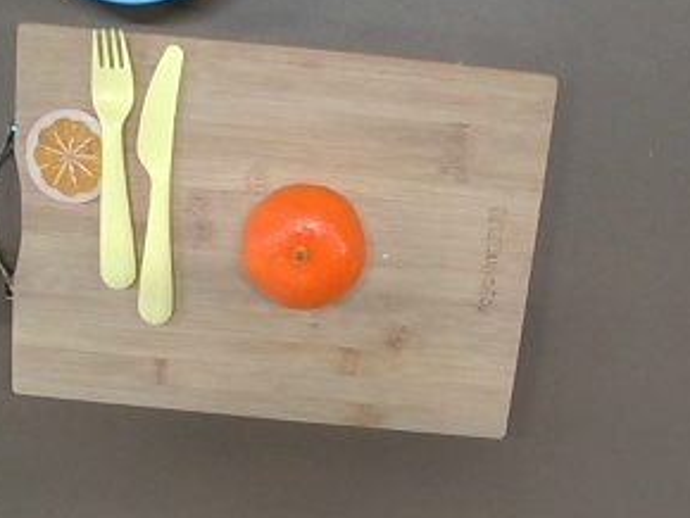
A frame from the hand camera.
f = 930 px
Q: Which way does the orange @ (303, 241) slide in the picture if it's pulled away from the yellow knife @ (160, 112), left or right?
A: right
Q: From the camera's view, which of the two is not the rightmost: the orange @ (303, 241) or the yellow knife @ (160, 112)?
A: the yellow knife
